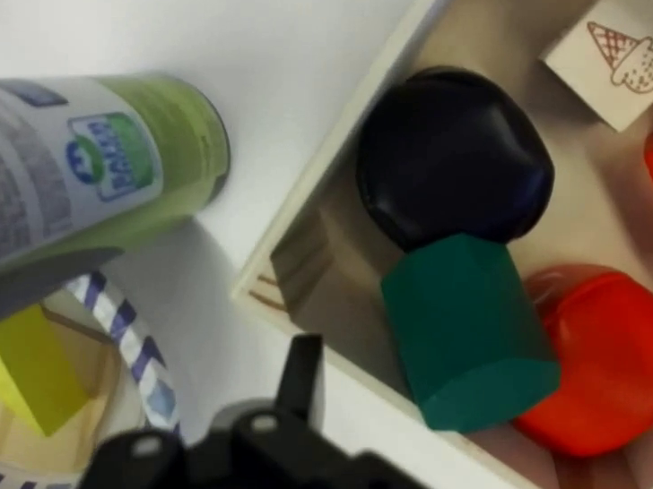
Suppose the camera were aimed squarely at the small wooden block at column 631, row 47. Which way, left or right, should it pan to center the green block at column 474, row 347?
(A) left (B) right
A
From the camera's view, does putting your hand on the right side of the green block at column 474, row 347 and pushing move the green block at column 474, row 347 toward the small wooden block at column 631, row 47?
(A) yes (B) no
B
